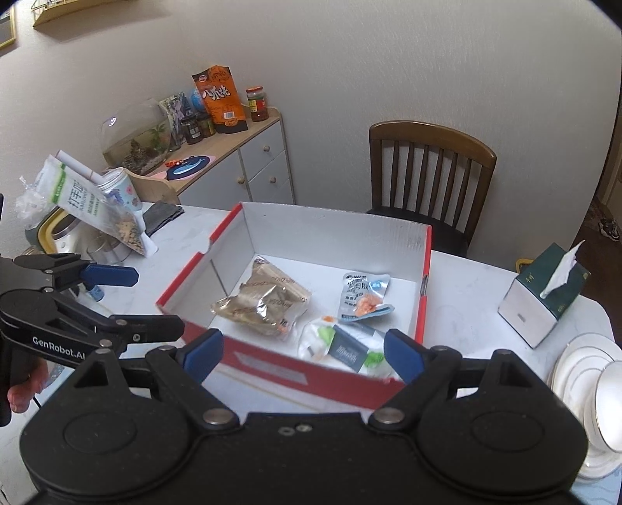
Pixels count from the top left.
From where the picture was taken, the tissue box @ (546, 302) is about 266 millimeters away.
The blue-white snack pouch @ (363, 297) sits 379 millimeters from the camera.
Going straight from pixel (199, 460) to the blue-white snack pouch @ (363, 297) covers 350 millimeters.
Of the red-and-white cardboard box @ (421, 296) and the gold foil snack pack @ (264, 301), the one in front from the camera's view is the red-and-white cardboard box.
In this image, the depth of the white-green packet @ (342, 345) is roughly 306 millimeters.
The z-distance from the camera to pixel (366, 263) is 424 millimeters.
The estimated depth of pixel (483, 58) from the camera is 593 millimeters.
